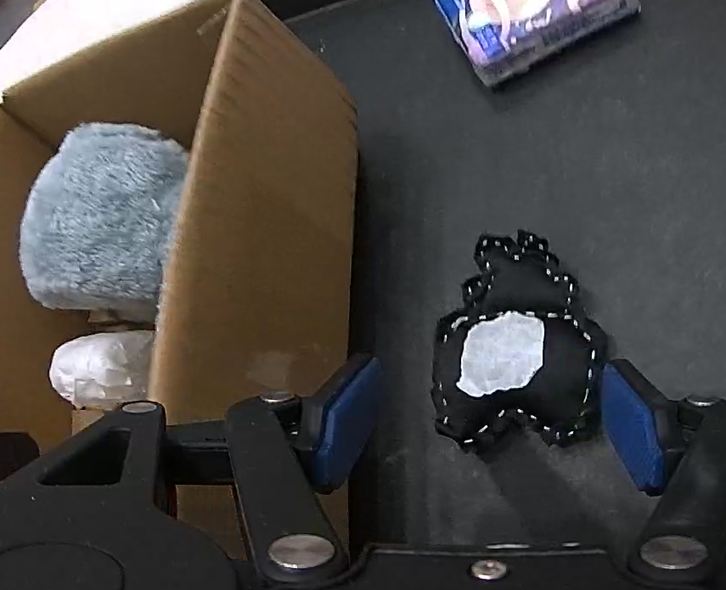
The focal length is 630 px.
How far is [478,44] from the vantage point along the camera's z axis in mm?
220

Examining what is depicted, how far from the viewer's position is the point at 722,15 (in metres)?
0.20

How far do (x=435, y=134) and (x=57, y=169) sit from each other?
14.8cm

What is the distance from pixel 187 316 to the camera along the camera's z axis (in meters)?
0.15

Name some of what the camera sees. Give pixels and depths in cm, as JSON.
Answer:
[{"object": "box", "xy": [269, 210], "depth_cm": 17.9}, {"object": "black stitched soft toy", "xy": [515, 362], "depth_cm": 17.6}]

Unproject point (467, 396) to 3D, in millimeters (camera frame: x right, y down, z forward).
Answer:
(30, 30, 180)

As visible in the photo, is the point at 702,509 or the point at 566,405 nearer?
the point at 702,509

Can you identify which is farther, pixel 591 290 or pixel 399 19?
pixel 399 19

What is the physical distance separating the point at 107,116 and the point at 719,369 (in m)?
0.25

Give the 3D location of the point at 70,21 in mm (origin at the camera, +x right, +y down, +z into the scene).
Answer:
(-292, -244, 518)

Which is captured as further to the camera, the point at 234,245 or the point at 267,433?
the point at 234,245

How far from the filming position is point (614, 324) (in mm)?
184

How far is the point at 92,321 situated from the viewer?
0.28 m

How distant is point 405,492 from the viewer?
0.654 feet

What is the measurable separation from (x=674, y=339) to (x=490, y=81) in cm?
11.9

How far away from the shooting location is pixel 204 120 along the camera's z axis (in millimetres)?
162

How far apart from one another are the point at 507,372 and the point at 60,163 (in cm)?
17.1

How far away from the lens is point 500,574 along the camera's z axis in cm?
5.7
